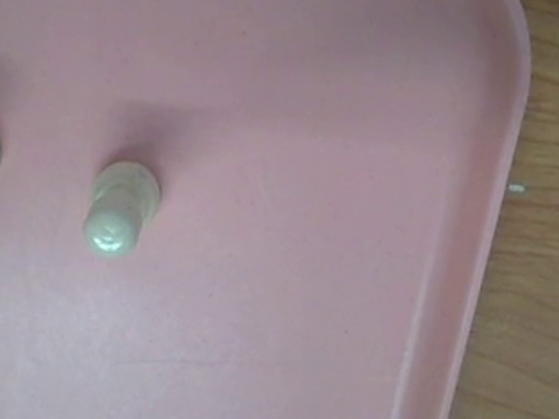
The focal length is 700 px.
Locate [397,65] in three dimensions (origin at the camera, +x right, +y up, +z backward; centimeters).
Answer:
(2.5, 3.1, -15.4)

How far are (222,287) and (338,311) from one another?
0.094 ft

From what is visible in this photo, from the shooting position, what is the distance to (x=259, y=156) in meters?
0.159

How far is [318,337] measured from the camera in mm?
174

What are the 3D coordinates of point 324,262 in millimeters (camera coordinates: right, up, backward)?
(10, -13, -167)

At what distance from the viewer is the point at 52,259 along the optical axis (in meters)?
0.164

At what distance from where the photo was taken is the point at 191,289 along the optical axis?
168 mm

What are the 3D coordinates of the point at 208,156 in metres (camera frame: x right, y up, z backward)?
(-0.016, 0.012, -0.158)

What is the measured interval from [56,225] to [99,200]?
0.083 feet

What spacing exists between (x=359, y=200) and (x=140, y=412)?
79 millimetres

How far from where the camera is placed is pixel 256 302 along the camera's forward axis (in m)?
0.170

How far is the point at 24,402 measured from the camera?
0.176 m

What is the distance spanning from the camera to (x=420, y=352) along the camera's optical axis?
17.4 centimetres

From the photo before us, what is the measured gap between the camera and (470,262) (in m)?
0.158

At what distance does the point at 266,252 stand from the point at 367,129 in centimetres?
3.6

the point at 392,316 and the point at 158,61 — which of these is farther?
the point at 392,316

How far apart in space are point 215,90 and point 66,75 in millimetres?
33

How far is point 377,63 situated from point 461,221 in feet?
0.132

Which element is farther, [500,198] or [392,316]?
[392,316]

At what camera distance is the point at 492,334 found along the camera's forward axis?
0.587 ft
